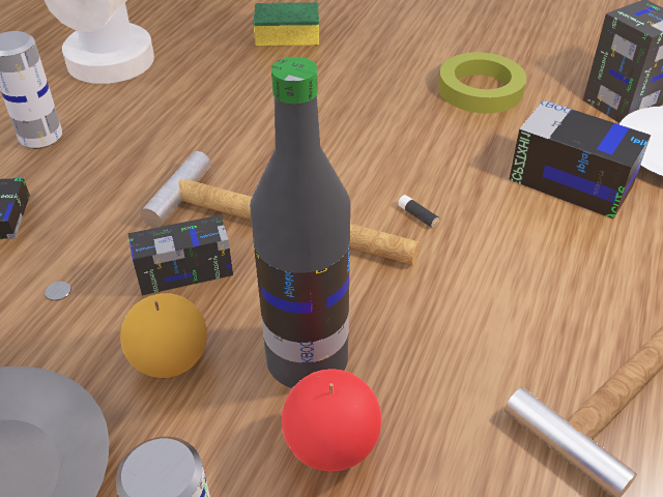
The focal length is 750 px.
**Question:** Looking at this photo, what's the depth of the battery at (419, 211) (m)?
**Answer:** ~0.822 metres

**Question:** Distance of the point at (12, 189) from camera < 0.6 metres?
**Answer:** no

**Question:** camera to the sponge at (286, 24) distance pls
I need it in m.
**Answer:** ~1.083 metres

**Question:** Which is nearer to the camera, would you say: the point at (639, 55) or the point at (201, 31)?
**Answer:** the point at (639, 55)

